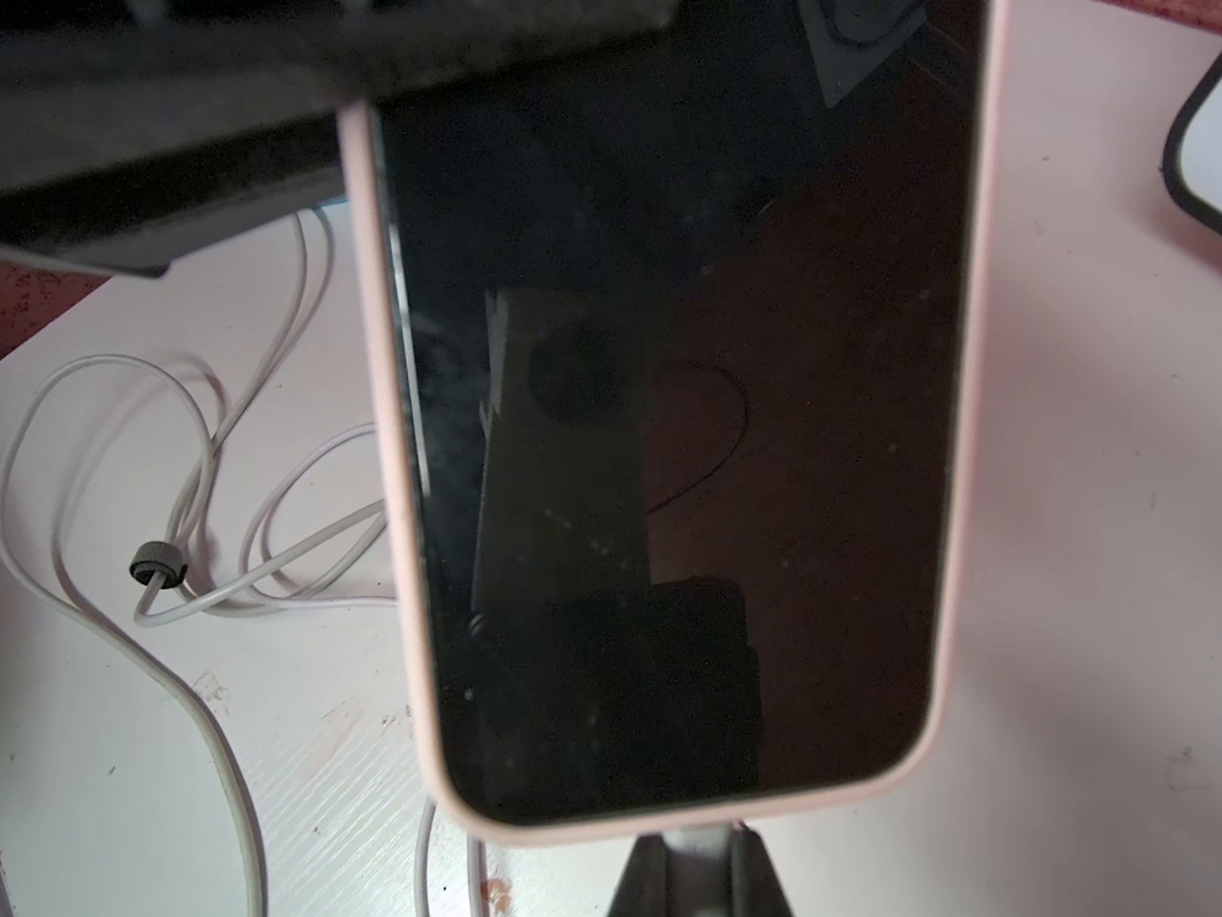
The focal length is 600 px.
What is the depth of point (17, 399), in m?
0.384
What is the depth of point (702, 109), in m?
0.066
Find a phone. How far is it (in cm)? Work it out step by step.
Location: (675, 229)
Edge pixels: (380, 451), (977, 377)
Apparent size = √((977 - 380)² + (451 - 377)²) = 602 px
Real size ≈ 7.2 cm
Depth = focal length · real size / apparent size = 600 · 7.2 / 602 = 7.2 cm
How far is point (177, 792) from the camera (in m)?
0.261
